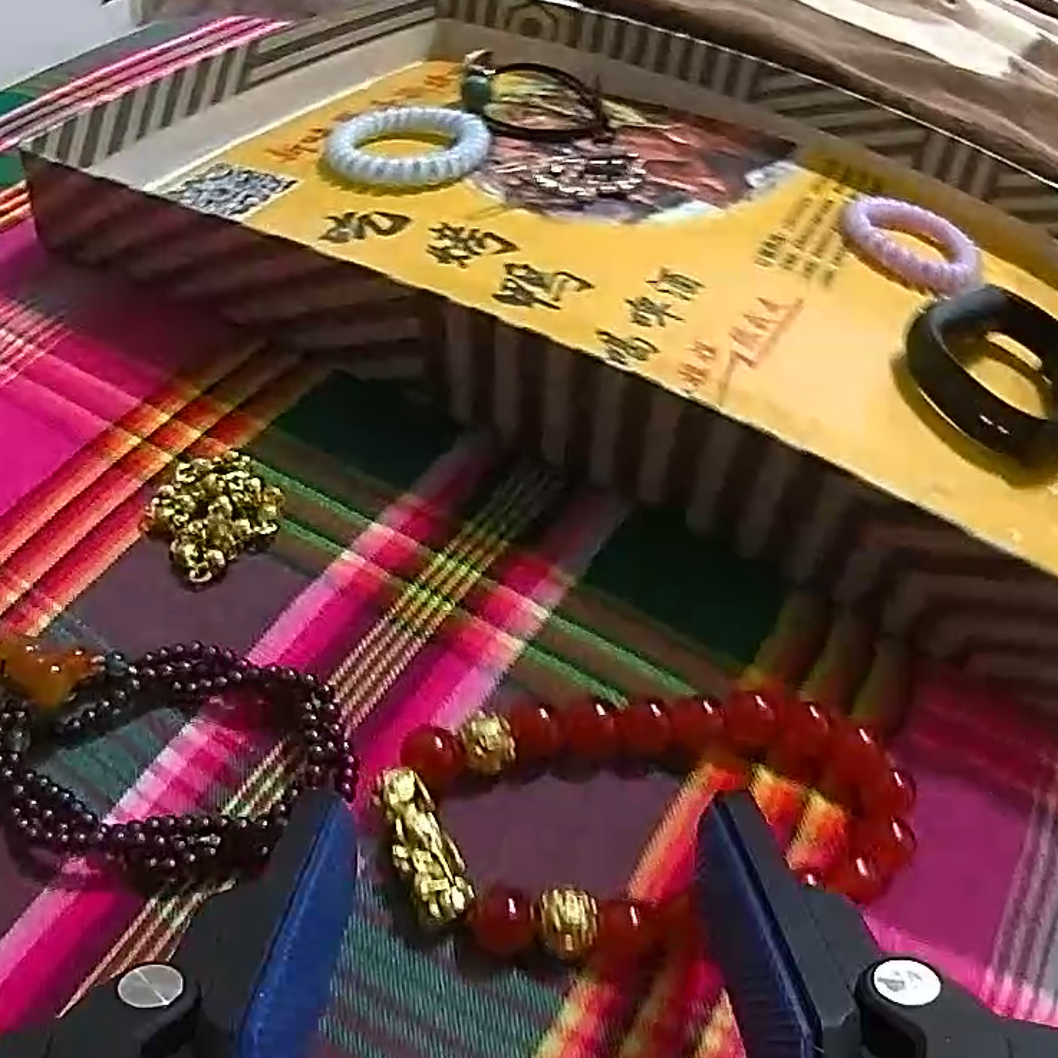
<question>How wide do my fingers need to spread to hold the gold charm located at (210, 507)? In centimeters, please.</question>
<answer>2.2 cm.</answer>
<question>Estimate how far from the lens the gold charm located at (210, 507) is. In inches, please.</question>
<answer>6.5 in.</answer>
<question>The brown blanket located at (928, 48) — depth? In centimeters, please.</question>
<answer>68.2 cm.</answer>
